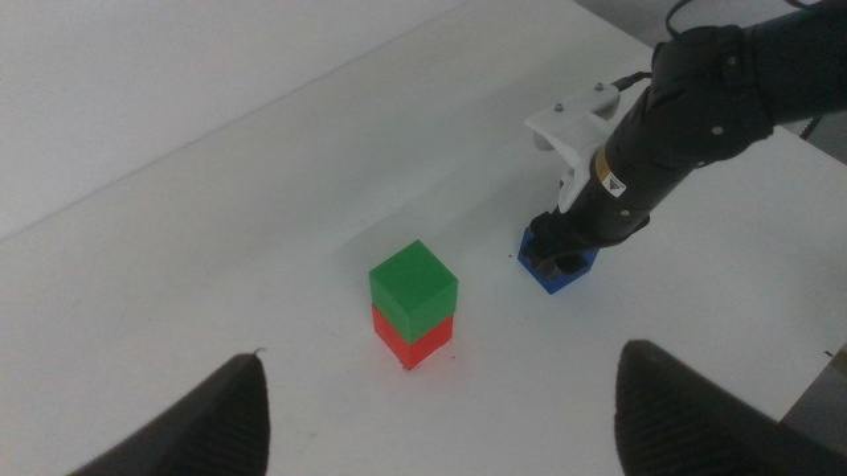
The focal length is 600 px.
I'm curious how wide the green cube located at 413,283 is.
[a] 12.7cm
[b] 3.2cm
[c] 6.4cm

c

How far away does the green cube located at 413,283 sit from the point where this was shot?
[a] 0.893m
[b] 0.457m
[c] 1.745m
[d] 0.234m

b

